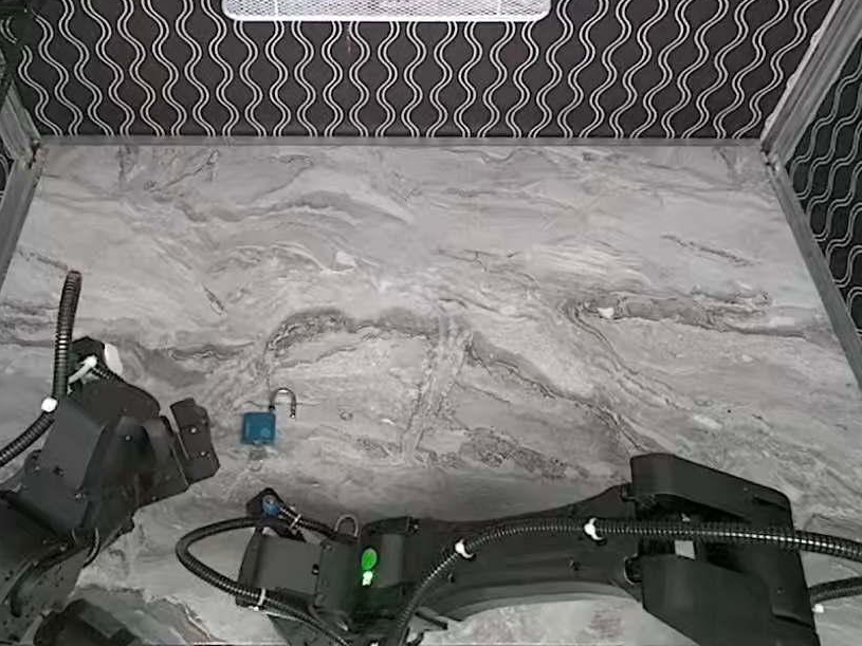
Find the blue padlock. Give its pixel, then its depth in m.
(264, 428), 0.923 m
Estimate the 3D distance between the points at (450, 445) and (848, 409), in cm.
48.4
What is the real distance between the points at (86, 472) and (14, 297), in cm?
59.6
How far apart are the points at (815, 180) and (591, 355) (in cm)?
48.7
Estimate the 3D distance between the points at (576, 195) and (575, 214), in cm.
4.0
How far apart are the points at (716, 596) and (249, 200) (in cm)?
83.2
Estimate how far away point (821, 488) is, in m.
0.890
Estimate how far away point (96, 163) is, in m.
1.198
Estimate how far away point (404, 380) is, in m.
0.974
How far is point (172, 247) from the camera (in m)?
1.096
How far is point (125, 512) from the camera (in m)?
0.586
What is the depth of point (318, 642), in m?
0.679
